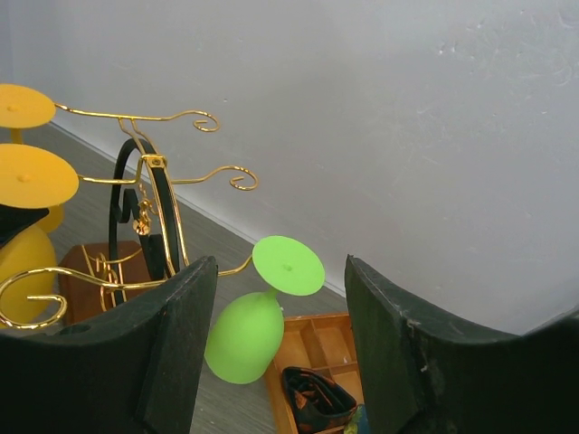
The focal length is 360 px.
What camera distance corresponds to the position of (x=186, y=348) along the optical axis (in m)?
0.11

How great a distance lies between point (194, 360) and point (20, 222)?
0.27 metres

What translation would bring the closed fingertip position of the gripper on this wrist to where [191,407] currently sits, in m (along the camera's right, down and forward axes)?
(-0.027, 0.041, -0.037)

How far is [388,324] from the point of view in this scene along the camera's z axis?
8.7 cm

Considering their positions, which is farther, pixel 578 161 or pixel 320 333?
pixel 320 333

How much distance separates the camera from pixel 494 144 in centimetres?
50.5

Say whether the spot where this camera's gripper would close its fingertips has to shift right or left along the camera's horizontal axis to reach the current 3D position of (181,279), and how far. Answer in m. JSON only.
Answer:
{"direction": "left", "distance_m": 0.030}

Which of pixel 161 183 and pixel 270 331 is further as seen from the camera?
pixel 270 331

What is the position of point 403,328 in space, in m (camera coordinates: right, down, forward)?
(0.026, 0.023, 0.077)

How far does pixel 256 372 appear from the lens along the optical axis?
1.319ft

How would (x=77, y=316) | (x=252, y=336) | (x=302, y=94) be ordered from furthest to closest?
(x=302, y=94) → (x=77, y=316) → (x=252, y=336)

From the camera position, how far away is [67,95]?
705 millimetres

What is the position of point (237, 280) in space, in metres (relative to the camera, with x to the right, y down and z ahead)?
(-0.086, 0.109, 0.648)

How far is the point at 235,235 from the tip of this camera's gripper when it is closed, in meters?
0.58

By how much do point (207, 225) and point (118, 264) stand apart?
0.22 metres

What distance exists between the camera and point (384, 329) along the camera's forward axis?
0.09 m

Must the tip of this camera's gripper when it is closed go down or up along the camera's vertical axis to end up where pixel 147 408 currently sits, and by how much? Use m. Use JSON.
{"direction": "down", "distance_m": 0.023}

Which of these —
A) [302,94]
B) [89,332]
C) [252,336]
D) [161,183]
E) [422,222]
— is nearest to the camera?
[89,332]

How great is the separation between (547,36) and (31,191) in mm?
574

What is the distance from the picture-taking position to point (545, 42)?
42.6 centimetres

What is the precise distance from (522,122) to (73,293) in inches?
26.26

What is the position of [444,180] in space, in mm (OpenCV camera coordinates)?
(252, -64, 558)

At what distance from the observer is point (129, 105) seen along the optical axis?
0.67 metres

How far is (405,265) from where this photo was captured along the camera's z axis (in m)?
0.67

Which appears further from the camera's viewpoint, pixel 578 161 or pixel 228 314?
pixel 578 161

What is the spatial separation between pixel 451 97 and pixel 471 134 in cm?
6.2

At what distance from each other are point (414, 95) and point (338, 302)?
40.8 centimetres
